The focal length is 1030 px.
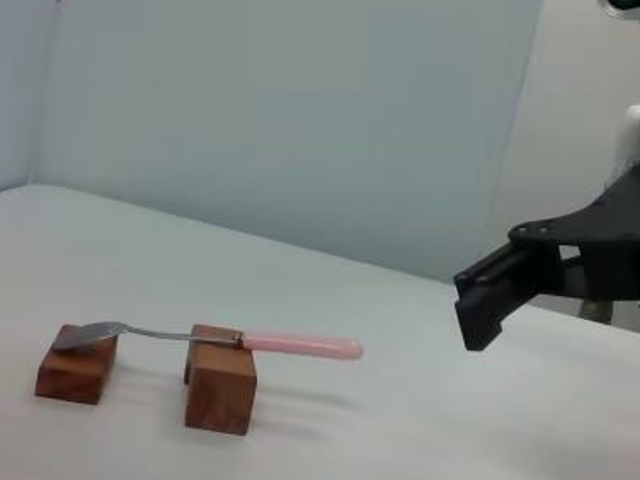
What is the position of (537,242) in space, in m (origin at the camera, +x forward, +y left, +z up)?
(0.399, -0.081, -0.001)

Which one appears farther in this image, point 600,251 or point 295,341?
point 295,341

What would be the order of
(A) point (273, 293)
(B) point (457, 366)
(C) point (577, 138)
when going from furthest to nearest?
(C) point (577, 138)
(A) point (273, 293)
(B) point (457, 366)

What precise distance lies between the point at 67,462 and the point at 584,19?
1.661 metres

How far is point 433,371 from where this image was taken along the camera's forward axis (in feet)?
2.042

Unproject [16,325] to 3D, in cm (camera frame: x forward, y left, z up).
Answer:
(55.0, 16.2, -4.6)

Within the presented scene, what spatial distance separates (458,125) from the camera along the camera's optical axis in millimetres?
832

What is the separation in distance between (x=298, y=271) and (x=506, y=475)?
30.5 cm

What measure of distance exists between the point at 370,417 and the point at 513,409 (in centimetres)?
9.9

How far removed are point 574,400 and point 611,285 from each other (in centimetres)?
25.7

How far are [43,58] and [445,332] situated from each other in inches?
16.08

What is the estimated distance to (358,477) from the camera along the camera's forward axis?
465 mm

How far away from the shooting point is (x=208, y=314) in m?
0.637

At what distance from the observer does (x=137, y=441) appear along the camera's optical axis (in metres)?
0.450

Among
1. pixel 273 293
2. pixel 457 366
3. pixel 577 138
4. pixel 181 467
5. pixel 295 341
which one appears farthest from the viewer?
pixel 577 138

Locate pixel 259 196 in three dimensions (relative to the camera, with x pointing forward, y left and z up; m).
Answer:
(0.865, 0.050, 0.036)

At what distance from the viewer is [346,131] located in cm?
84.3

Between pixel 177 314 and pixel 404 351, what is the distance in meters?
0.140

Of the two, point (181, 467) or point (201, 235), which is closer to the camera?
point (181, 467)

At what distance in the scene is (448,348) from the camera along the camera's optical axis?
673 mm

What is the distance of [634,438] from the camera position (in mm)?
588

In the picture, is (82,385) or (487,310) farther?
(82,385)

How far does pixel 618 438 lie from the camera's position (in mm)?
583
